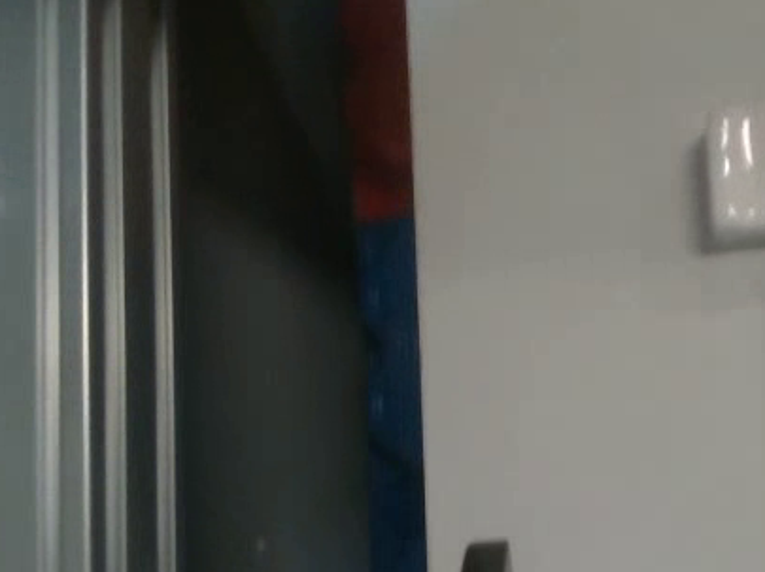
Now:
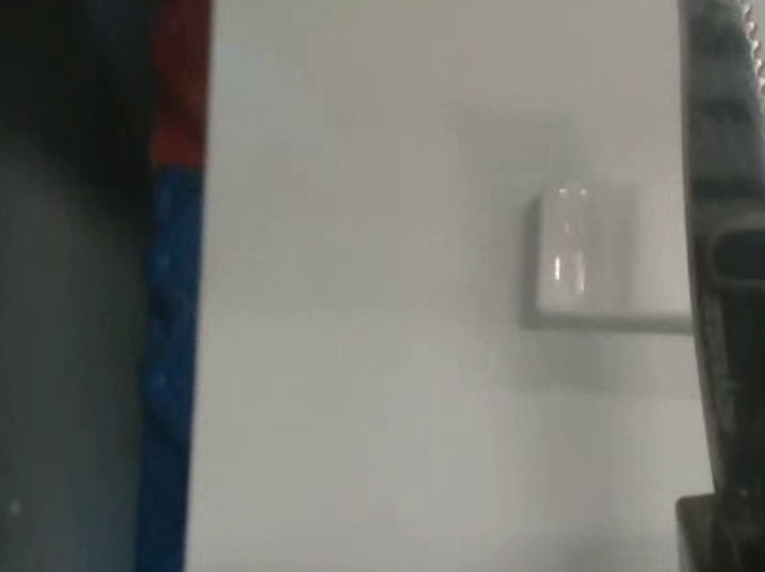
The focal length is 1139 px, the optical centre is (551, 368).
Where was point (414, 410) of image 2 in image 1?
[609, 340]
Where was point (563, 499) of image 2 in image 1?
[754, 404]
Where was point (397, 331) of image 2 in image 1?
[587, 272]
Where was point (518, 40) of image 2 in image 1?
[670, 3]
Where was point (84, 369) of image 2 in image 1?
[310, 414]
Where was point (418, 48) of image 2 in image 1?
[583, 25]
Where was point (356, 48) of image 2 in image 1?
[529, 34]
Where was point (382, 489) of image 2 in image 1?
[588, 414]
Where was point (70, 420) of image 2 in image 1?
[302, 460]
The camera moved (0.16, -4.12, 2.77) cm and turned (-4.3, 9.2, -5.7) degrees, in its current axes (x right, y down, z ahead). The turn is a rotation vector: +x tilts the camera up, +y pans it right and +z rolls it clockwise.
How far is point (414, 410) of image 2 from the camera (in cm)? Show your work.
In image 1: (609, 340)
Lens distortion: small
Without the rotation = (609, 340) rotated by (4.3, -9.2, 5.7) degrees = (432, 251)
Shift in y = 251 - 410 = -159 px
Pixels from centre = 251 - 368 = -117 px
Depth = (focal length * move down - pixels from centre * move ahead) / shift = (1139 * (-4.12) - (-117) * 2.77) / (-159) = (-4692.68 - (-324.09)) / (-159) = -4368.59 / (-159) = 27.5 cm
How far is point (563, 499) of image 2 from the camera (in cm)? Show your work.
In image 1: (754, 404)
Lens distortion: small
Without the rotation = (754, 404) rotated by (4.3, -9.2, 5.7) degrees = (569, 329)
Shift in y = 329 - 499 = -170 px
Pixels from centre = 329 - 368 = -39 px
Depth = (focal length * move down - pixels from centre * move ahead) / shift = (1139 * (-4.12) - (-39) * 2.77) / (-170) = (-4692.68 - (-108.03)) / (-170) = -4584.65 / (-170) = 27.0 cm
